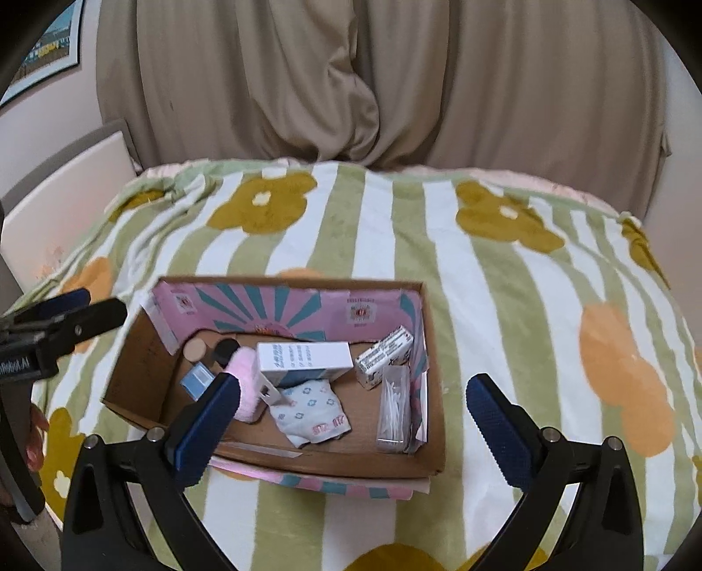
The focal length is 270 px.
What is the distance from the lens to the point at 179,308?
304 mm

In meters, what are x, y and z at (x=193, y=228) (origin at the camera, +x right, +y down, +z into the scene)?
(-0.354, -0.161, 0.516)

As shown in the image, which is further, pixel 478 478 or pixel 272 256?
pixel 272 256

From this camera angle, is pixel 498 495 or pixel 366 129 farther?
pixel 366 129

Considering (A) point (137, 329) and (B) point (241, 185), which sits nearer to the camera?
(A) point (137, 329)

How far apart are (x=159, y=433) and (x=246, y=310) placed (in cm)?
24.4

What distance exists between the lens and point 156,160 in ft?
2.763

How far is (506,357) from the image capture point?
28.4cm

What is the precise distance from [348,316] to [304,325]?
2.07 inches

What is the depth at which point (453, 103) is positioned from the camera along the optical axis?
59.3cm

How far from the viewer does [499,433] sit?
0.075 metres

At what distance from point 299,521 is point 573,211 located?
85.9 centimetres

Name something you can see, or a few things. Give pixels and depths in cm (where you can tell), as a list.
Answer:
- clear plastic floss-pick case [394,409]
- brown cardboard box [307,461]: 15.7 cm

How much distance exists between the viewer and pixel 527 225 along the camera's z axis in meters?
0.462

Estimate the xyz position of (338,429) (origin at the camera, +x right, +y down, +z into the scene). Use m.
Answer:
(-0.012, 0.121, 0.233)

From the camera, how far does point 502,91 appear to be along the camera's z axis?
53.2 cm

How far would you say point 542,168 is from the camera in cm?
64.3

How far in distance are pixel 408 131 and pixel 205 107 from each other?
0.701m
